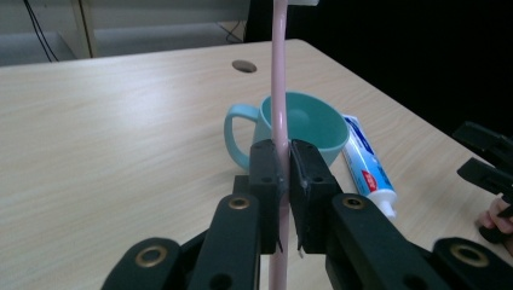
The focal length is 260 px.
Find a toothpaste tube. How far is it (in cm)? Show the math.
Pixel: (374, 186)
Endpoints: (352, 175), (379, 161)
Apparent span = sqrt((379 - 352)**2 + (175 - 161)**2) = 30 px
Physical span ~ 3.8 cm
Depth = focal length * physical span / apparent span = 260 * 3.8 / 30 = 32.9 cm
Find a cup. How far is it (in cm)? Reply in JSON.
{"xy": [316, 122], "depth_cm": 28.6}
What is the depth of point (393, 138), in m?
0.445
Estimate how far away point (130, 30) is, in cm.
176.0
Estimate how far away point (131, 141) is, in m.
0.306
